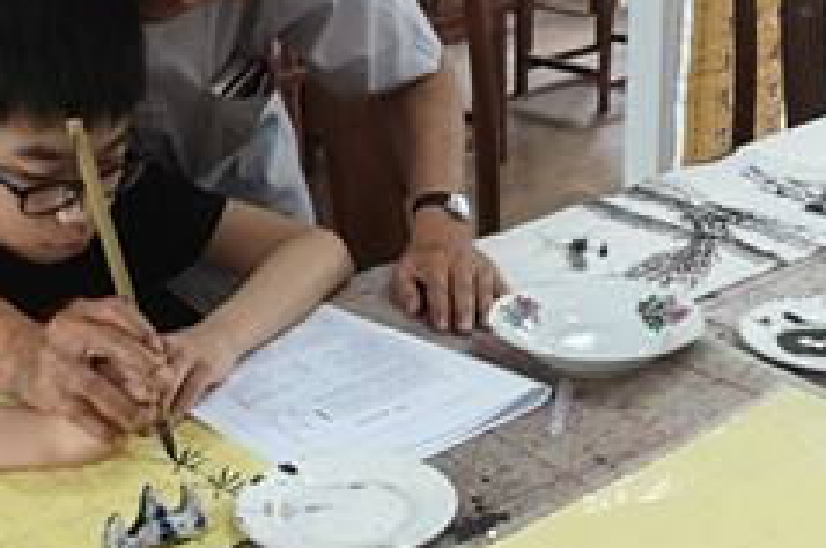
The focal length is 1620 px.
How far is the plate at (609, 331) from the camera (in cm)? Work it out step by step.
Opposite edges: (487, 325), (704, 325)
Physical size: about 18.2 cm
Apparent size = 704 - 487 = 217 px
Depth = focal length * physical size / apparent size = 1620 * 18.2 / 217 = 135.9 cm
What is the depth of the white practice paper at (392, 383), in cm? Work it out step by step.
Opposite edges: (191, 413), (549, 390)
Physical size: about 28.5 cm
Apparent size = sqrt((549 - 191)^2 + (413 - 390)^2) = 359 px
Depth = focal length * physical size / apparent size = 1620 * 28.5 / 359 = 128.6 cm
